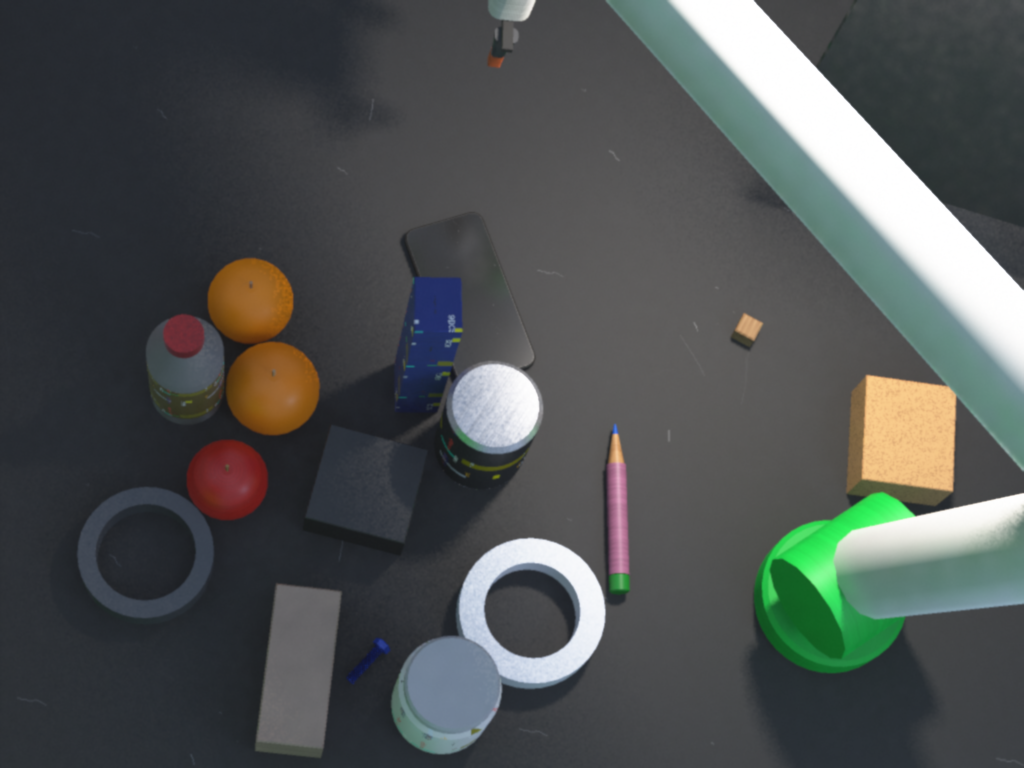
the cube at (746, 330) distance from viewpoint	1.72 m
est. distance the spot at (192, 489) to the cube at (746, 330)	0.47 m
line length the can at (487, 424) to the bottle at (185, 369)	0.23 m
depth at the bottle at (185, 369)	1.56 m
camera range to the can at (487, 424)	1.57 m
